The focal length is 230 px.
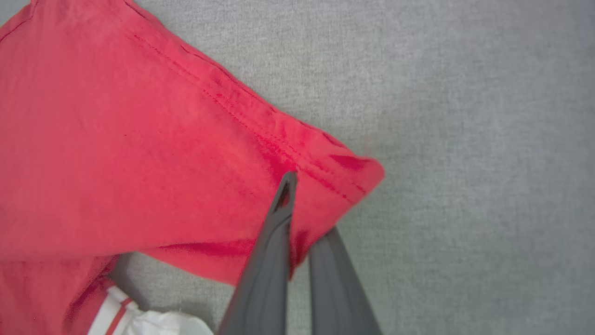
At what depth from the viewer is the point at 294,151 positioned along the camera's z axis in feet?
0.41

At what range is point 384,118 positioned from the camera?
0.420ft

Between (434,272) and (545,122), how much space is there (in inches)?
4.05

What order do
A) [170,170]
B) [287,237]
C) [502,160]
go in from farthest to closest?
[170,170] → [502,160] → [287,237]

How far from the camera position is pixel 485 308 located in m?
0.11

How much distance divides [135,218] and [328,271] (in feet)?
0.46

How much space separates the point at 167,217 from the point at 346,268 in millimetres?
123

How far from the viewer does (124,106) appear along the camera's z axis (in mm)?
153

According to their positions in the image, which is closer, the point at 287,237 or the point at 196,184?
the point at 287,237

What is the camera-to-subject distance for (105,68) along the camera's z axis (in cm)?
15.7

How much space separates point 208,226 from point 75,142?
0.397 feet

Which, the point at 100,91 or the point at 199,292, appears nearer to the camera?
the point at 199,292

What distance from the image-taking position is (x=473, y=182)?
0.12m

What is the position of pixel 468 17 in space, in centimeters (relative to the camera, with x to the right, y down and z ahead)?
(10.3, -8.7, 12.9)

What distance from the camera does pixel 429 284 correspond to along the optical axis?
0.12m

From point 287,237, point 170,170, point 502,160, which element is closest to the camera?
point 287,237

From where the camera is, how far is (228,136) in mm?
135

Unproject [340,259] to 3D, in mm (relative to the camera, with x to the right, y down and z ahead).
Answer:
(13, 27, 64)

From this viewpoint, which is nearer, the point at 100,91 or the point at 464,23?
the point at 464,23

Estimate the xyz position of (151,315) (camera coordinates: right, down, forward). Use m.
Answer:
(-0.088, 0.092, 0.134)

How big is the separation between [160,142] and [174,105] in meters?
0.03

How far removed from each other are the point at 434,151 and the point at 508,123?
0.04m

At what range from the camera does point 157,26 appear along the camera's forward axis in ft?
0.50
